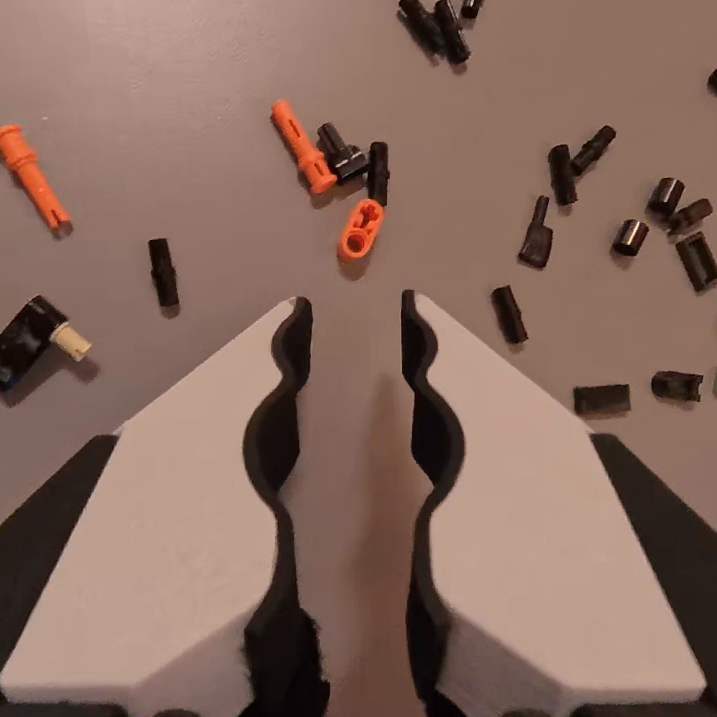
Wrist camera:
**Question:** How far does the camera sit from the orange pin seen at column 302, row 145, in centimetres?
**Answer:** 17.1 centimetres

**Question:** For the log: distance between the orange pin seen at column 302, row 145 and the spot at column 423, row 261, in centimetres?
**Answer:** 4.4 centimetres

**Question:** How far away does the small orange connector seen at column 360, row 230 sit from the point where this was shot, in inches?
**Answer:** 6.7 inches

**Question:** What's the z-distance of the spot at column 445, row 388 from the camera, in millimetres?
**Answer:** 103 millimetres

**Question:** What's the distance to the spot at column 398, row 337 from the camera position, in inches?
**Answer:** 7.1 inches

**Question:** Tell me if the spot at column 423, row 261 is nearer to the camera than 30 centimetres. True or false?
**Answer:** True

